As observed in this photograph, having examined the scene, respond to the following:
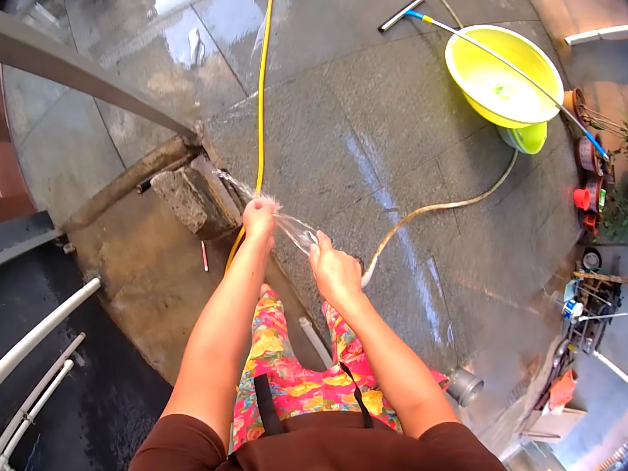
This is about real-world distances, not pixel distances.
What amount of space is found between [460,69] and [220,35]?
1.13 metres

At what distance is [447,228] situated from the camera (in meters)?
1.30

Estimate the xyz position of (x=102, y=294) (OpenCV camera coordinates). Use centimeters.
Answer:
(-100.3, 29.3, 96.4)

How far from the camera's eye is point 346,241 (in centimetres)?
118.1

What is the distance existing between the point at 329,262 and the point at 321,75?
0.91 meters

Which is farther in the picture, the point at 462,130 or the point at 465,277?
the point at 465,277

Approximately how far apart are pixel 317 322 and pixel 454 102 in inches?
52.16

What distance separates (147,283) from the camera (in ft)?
3.40

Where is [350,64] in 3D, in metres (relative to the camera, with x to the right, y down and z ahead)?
(0.180, -0.752, 1.003)

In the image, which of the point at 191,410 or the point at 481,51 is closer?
the point at 191,410

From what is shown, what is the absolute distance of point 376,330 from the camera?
0.39m

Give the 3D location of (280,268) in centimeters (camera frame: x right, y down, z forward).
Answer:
(-14.5, 14.4, 114.4)

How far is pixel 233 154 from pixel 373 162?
0.59 metres

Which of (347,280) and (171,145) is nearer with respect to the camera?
(347,280)

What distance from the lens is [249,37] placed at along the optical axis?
88.3 centimetres

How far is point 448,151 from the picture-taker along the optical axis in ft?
3.94

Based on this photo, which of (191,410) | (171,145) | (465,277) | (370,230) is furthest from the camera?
(465,277)

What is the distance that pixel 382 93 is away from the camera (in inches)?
41.92

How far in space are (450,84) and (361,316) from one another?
1343 mm

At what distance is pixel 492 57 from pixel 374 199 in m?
1.07

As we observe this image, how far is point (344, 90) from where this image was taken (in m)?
1.03

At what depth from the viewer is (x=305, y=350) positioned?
1293mm

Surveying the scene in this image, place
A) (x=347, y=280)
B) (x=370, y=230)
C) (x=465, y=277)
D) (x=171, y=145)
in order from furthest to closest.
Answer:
(x=465, y=277) > (x=370, y=230) > (x=171, y=145) > (x=347, y=280)
